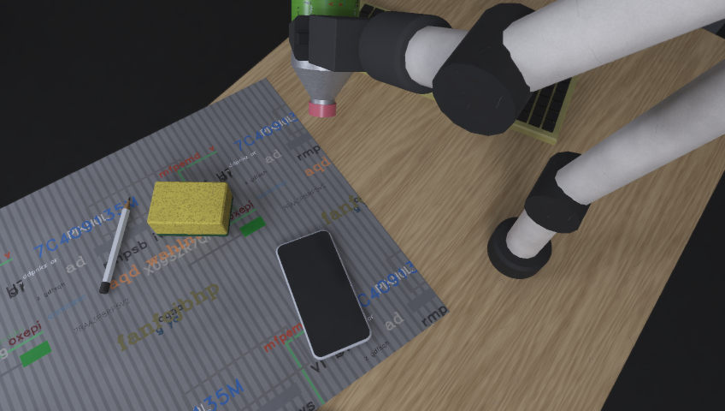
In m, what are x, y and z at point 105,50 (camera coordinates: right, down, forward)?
(-0.963, -0.581, 1.879)

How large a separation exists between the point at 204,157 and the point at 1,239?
0.859 ft

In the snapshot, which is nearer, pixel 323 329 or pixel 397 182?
pixel 323 329

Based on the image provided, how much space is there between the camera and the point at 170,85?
181.3 cm

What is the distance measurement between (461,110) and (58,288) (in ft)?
1.740

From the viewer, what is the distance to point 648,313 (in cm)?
60.0

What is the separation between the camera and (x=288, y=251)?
613 mm

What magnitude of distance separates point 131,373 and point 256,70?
0.447 metres

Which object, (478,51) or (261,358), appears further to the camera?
(261,358)

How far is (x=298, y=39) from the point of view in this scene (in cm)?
43.3

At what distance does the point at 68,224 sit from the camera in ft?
2.066

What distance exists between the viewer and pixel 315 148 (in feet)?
2.271

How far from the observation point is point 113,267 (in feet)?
1.966

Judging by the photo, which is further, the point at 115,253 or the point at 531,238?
the point at 115,253

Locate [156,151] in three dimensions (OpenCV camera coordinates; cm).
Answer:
(-28.1, -7.3, 68.2)

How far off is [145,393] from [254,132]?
35.4 cm

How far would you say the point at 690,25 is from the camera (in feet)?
0.773
